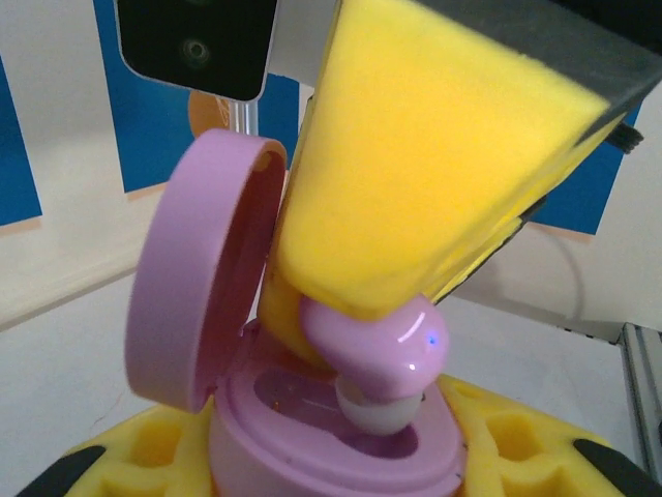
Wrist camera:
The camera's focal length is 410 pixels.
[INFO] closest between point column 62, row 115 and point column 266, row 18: point column 266, row 18
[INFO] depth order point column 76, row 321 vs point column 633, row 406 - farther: point column 76, row 321
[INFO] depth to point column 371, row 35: 4.6 centimetres
